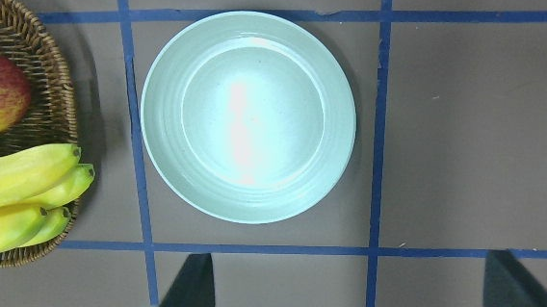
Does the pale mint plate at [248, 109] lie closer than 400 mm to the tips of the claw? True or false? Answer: true
